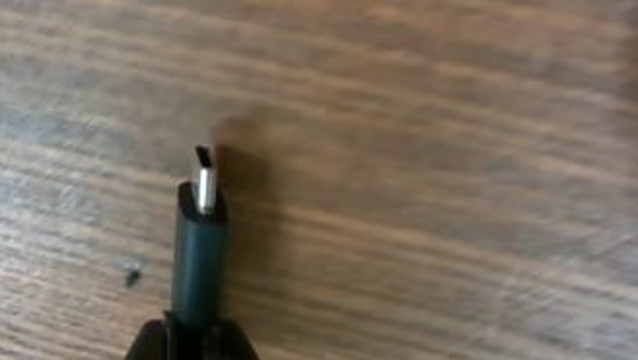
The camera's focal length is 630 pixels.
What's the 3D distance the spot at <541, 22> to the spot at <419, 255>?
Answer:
0.036 m.
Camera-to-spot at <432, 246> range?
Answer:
0.096 m.
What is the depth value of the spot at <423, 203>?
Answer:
0.093 m.
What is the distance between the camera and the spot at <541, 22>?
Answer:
0.081 m.
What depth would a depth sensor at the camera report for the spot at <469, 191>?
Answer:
0.091 m.
